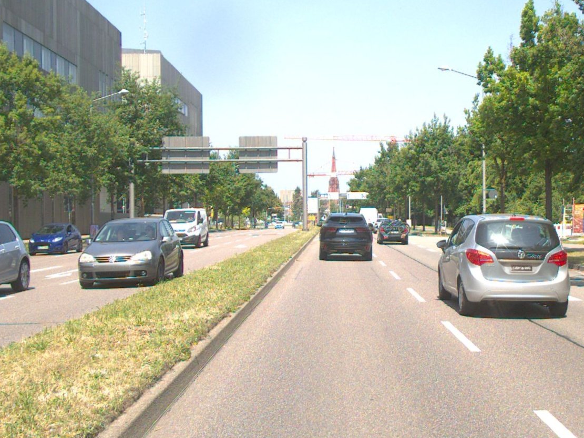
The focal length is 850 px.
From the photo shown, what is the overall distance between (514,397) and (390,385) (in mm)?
1146

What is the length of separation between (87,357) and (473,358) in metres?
4.13

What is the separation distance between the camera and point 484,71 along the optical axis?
35.4m

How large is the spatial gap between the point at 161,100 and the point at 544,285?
6652 cm

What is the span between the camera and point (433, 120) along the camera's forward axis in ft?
243

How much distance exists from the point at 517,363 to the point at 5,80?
41.3m

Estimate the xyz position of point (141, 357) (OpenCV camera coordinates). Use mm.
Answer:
(-1373, 1212, 7937)

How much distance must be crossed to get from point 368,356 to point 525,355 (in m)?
1.78

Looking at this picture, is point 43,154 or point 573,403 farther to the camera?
point 43,154

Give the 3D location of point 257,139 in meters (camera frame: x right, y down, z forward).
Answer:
(-2.90, -6.52, 73.38)

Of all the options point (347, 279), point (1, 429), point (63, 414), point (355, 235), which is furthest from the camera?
point (355, 235)

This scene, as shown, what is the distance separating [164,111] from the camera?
74529 millimetres

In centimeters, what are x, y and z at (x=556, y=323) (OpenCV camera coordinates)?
(388, 146, 1218)

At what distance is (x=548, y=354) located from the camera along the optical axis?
371 inches

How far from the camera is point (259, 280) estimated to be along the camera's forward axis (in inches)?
674

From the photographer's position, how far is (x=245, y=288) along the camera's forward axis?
15165 millimetres

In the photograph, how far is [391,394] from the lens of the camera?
7367 millimetres

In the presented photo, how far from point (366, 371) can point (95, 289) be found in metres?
10.9

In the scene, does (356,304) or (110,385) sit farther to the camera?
(356,304)

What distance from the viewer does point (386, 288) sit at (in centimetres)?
1852

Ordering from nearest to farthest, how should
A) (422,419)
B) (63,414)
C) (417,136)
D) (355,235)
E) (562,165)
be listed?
(63,414), (422,419), (355,235), (562,165), (417,136)

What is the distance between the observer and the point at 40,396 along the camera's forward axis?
20.1ft
